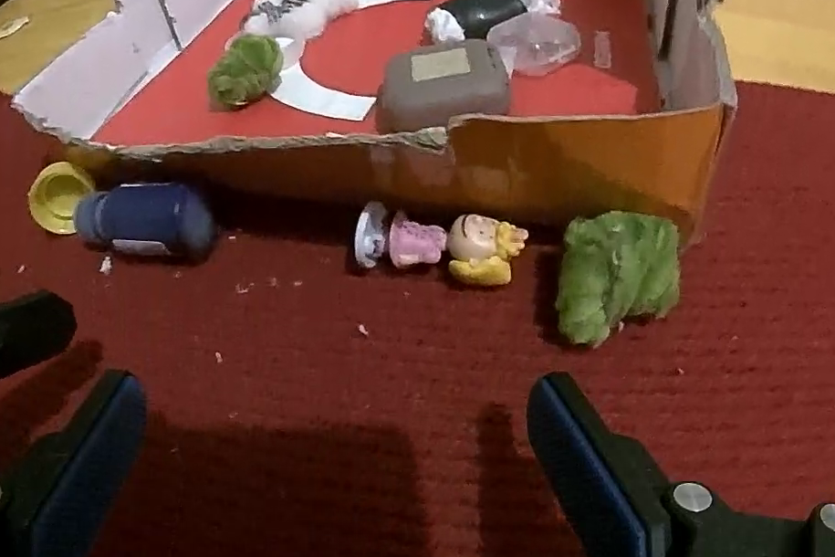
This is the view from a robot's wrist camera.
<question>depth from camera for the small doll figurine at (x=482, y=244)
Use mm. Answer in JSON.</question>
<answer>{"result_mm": 155}</answer>
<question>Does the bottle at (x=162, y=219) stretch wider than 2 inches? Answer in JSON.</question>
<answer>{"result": false}</answer>
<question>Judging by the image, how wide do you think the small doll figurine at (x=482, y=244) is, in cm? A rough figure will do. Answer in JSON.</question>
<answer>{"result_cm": 2}</answer>
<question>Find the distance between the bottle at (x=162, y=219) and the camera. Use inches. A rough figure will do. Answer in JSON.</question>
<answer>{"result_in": 7}</answer>
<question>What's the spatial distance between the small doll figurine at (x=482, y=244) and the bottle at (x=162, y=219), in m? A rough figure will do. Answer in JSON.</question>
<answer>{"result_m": 0.10}</answer>
